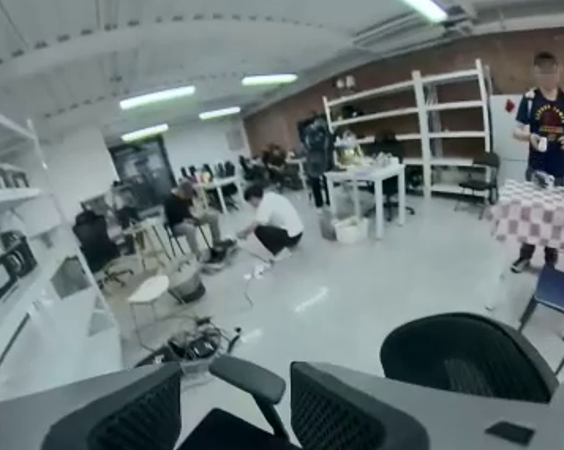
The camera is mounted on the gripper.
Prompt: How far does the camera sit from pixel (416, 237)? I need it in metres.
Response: 2.814 metres.

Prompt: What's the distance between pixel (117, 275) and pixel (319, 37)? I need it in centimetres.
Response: 486.8 centimetres.

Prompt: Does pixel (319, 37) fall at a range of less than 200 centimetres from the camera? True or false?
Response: False.

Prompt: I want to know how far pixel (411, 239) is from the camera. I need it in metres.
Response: 2.800 metres.

